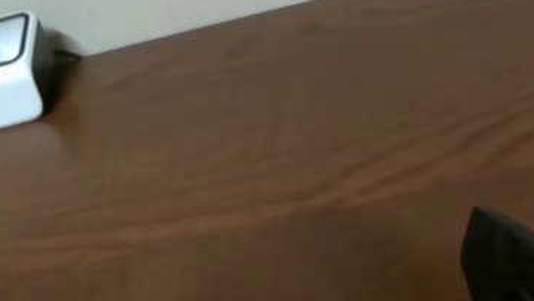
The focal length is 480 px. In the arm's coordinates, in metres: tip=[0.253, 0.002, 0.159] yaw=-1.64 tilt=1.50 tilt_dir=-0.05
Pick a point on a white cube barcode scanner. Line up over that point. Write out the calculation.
White cube barcode scanner: at (2, 73)
Spot straight below the gripper: below the image
Gap right in the image ≈ -0.251 m
Gap up in the image ≈ 0.357 m
Image right, in the arm's axes = (cos(yaw), sin(yaw)) = (cos(-1.64), sin(-1.64)) = (-0.069, -0.998)
Image up, in the arm's axes = (-sin(yaw), cos(yaw)) = (0.998, -0.069)
Move = gap right × image right + gap up × image up = -0.251 × (-0.069, -0.998) + 0.357 × (0.998, -0.069) = (0.374, 0.226) m
New position = tip + move = (0.253, 0.002) + (0.374, 0.226) = (0.627, 0.228) m
Distance to move = √(0.374² + 0.226²) = 0.437 m
Lined up before the move (within 0.02 m)? 0.437 ≥ 0.02, so no
